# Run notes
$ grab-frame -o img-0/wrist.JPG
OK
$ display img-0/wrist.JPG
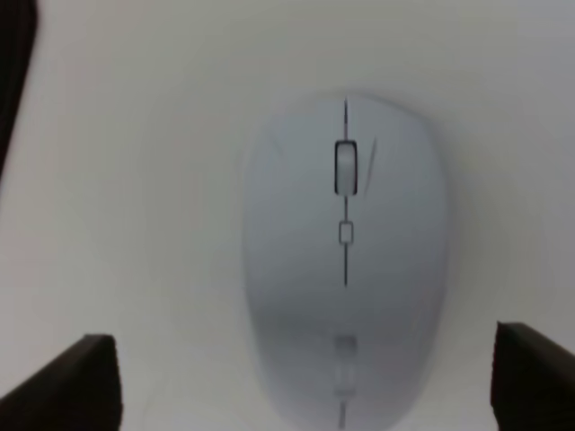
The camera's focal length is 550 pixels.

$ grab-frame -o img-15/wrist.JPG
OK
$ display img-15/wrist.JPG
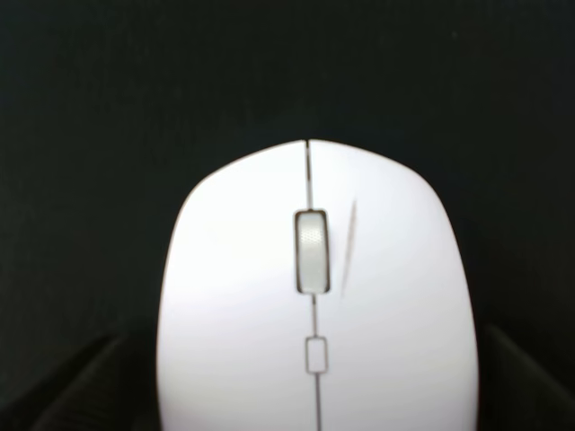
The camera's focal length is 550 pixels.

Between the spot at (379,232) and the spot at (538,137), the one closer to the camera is the spot at (379,232).
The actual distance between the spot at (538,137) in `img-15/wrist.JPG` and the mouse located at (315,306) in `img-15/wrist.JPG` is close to 0.067 m.
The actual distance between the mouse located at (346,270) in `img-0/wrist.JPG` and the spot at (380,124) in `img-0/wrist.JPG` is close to 0.047 m.
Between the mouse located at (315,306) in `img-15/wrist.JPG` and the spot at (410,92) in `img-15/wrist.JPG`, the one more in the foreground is the mouse located at (315,306) in `img-15/wrist.JPG`.
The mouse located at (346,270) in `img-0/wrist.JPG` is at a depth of 0.169 m.
